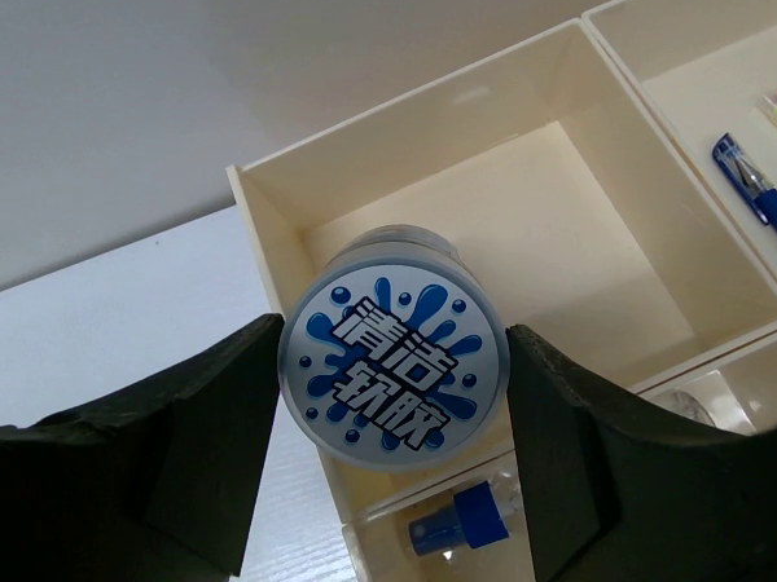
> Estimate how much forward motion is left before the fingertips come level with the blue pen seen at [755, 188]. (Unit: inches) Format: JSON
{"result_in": 4.3}
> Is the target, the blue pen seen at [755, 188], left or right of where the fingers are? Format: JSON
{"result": "right"}
